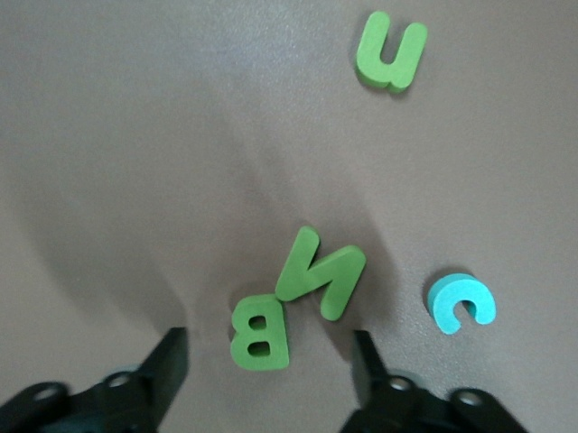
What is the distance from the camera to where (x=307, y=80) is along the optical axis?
14.0cm

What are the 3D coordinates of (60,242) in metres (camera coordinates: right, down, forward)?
(-0.103, 0.010, 0.155)

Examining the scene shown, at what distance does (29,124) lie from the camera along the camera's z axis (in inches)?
5.88

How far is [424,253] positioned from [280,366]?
78mm

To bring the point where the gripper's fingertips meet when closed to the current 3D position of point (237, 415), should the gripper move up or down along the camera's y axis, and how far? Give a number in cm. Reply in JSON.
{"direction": "down", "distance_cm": 2.8}

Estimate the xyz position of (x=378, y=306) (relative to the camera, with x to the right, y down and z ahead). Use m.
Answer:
(0.038, 0.037, 0.151)

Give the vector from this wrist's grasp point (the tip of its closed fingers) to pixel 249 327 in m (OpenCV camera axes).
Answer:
(-0.007, -0.017, -0.017)

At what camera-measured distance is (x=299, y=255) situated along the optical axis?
0.466 feet

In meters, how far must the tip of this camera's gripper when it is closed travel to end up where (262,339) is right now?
0.020

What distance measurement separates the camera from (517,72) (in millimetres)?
136

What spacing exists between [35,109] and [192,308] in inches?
4.28

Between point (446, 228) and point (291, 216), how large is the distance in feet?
0.213

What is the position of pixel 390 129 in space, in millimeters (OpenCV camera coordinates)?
(40, -37, 141)

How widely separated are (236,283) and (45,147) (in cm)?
10.2

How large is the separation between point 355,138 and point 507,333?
10.6cm

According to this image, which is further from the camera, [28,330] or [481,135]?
[28,330]

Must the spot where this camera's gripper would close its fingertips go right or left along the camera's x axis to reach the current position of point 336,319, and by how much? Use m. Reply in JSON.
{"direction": "right", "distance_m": 0.029}

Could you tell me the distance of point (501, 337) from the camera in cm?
15.0

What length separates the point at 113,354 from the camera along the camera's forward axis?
16.1 cm

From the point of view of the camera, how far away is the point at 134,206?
151mm

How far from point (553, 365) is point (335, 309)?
0.099m

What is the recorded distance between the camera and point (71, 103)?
147 mm

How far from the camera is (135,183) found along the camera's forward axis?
15.0cm
